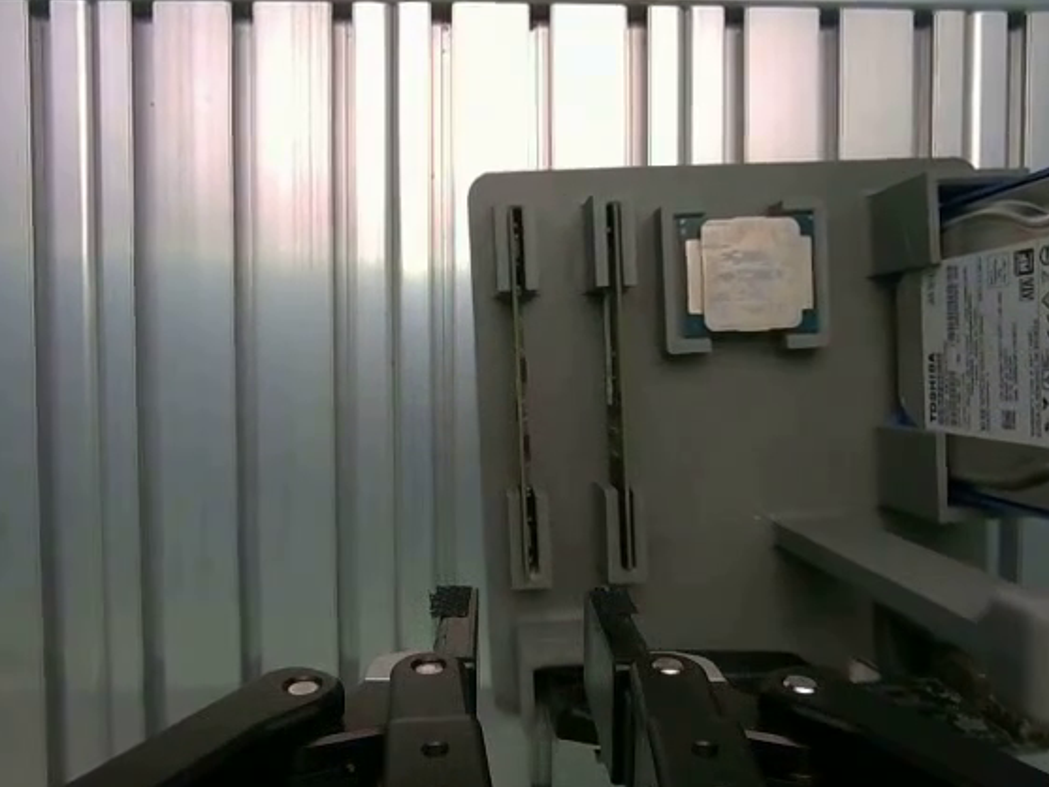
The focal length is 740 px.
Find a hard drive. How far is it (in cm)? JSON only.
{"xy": [1004, 341], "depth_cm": 23.3}
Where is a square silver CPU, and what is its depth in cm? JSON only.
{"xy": [750, 272], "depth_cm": 28.2}
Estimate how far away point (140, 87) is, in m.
0.298
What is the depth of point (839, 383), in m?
0.297
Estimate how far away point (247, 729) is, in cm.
8.8
